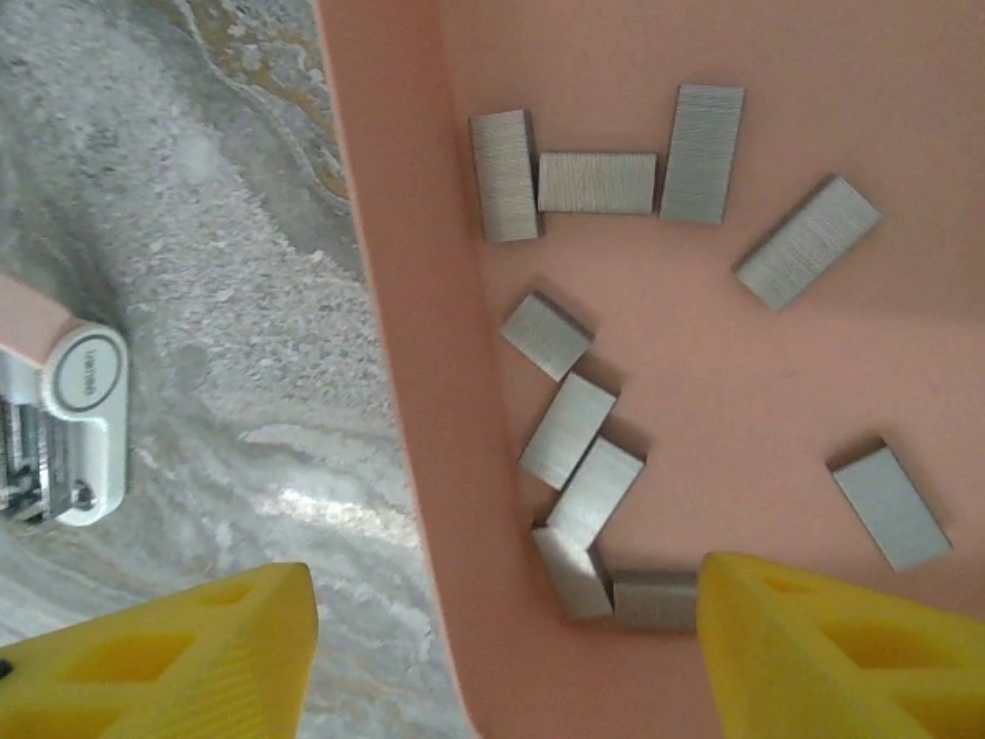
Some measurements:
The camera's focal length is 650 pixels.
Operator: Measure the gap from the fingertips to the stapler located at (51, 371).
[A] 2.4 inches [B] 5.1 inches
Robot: [B] 5.1 inches
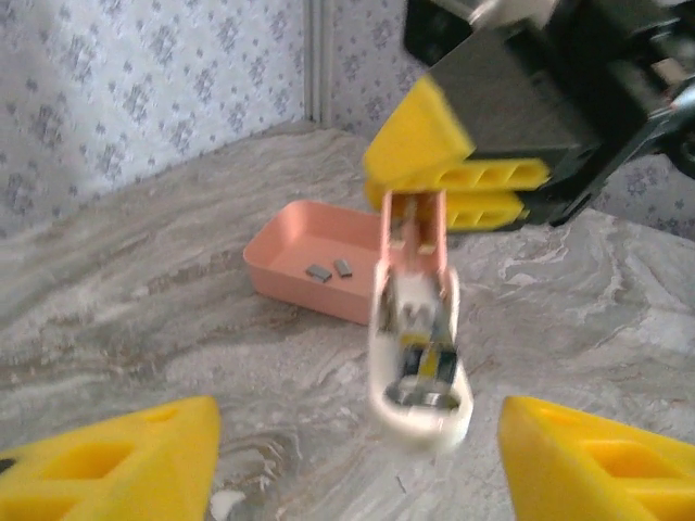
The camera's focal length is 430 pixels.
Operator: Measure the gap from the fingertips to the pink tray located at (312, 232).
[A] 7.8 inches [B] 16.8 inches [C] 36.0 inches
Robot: [B] 16.8 inches
